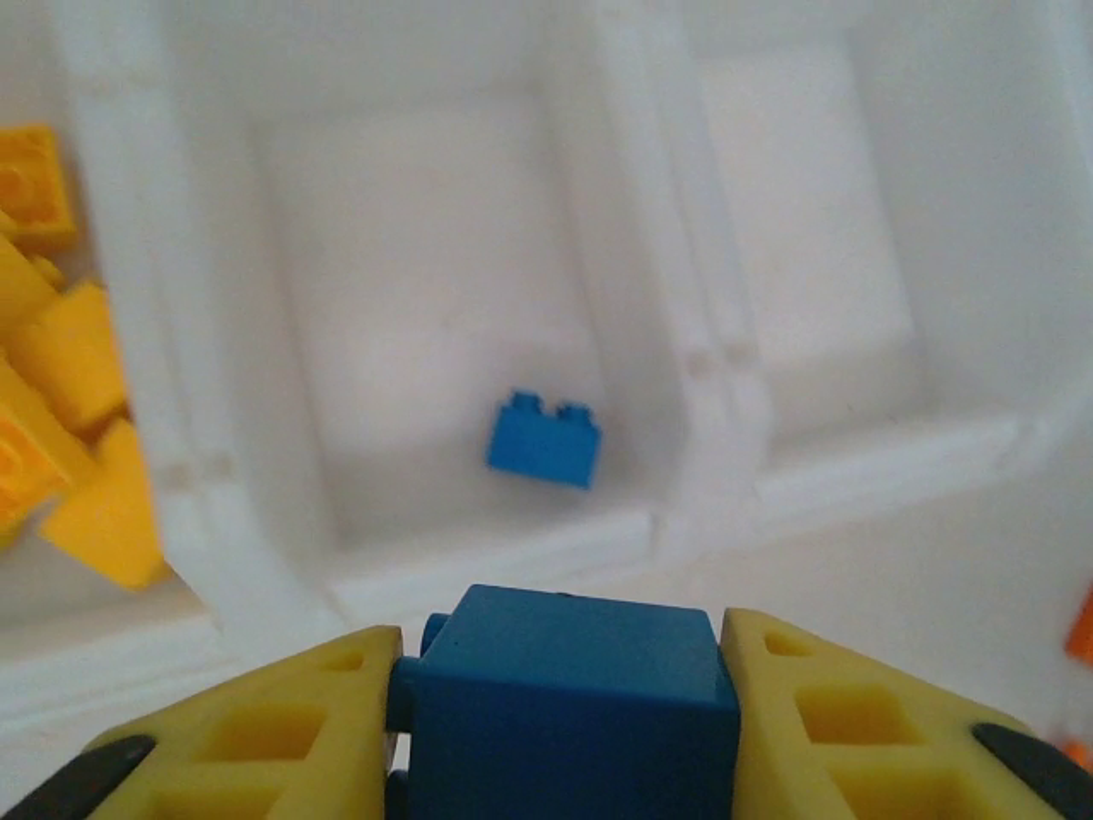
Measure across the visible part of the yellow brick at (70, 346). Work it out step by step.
True span ≈ 3.4 cm
Opposite edges: (44, 309), (118, 412)
Span in the image = √((118 - 44)² + (412 - 309)²) = 127 px
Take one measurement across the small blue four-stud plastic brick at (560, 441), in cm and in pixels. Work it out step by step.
True span ≈ 3.1 cm
Opposite edges: (495, 426), (598, 450)
Span in the image = √((598 - 495)² + (450 - 426)²) = 106 px
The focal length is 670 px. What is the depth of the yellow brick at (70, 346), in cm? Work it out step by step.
Depth = focal length · true span / span in the image = 670 · 3.4 / 127 = 17.9 cm
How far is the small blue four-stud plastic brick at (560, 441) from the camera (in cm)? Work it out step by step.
Depth = focal length · true span / span in the image = 670 · 3.1 / 106 = 19.6 cm
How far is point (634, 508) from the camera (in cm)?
19.1
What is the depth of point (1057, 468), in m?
0.254
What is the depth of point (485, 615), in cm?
8.8
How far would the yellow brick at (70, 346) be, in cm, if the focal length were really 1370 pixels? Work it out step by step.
Depth = focal length · true span / span in the image = 1370 · 3.4 / 127 = 36.7 cm
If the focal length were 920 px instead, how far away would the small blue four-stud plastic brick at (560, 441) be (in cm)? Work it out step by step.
Depth = focal length · true span / span in the image = 920 · 3.1 / 106 = 26.9 cm
